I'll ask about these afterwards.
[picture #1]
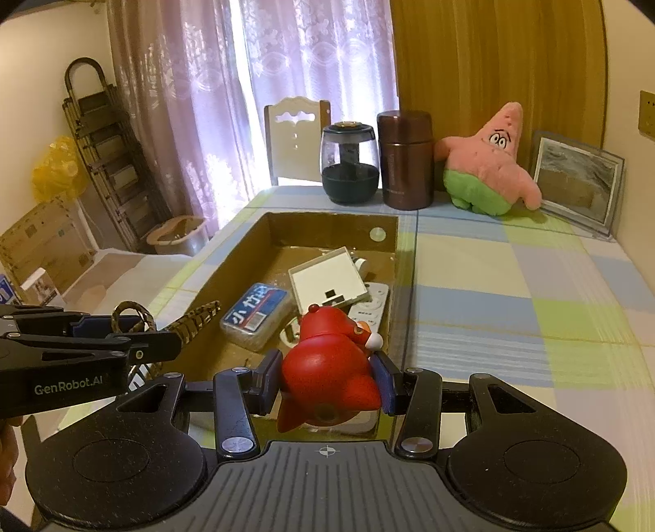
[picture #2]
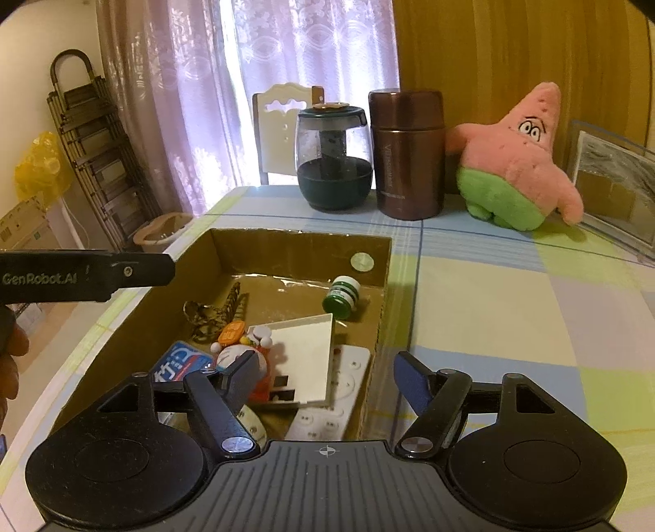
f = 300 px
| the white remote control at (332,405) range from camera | 214mm |
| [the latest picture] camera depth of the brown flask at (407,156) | 393mm |
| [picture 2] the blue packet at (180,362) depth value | 231mm |
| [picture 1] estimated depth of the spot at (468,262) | 433mm |
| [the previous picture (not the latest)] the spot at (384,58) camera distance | 1125mm |
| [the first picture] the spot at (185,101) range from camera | 1448mm |
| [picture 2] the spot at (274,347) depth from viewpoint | 260mm |
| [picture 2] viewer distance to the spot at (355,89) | 1161mm |
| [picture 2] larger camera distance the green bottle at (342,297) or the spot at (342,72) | The spot at (342,72) |
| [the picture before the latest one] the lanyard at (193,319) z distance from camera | 194mm |
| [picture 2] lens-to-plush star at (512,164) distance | 327mm |
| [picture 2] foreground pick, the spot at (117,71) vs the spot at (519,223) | The spot at (519,223) |
